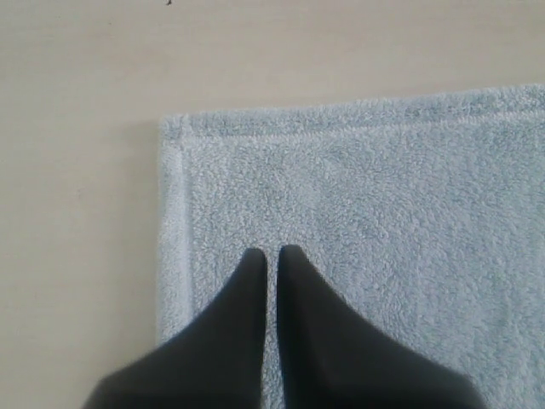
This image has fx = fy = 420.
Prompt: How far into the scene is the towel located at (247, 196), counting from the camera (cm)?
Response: 25.0 centimetres

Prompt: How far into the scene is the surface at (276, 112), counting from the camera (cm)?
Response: 27.0 centimetres

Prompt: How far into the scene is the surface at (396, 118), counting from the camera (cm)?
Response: 26.5 centimetres

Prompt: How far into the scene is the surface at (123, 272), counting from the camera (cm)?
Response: 24.3 centimetres

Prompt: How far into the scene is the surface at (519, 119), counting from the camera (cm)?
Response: 25.9 centimetres

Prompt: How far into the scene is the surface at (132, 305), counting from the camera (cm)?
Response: 23.5 centimetres

